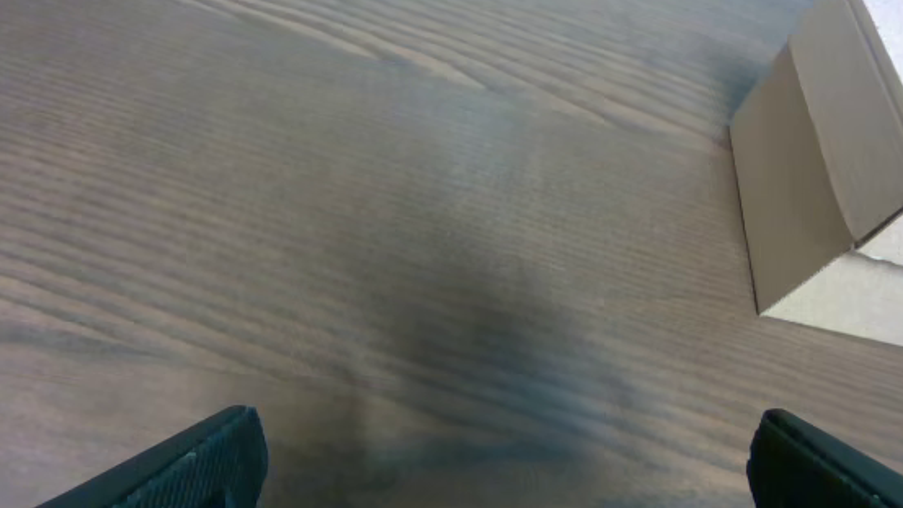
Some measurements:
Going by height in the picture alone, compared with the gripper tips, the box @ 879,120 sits higher.
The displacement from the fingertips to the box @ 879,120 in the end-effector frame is 14 cm right, 3 cm up and 12 cm forward.
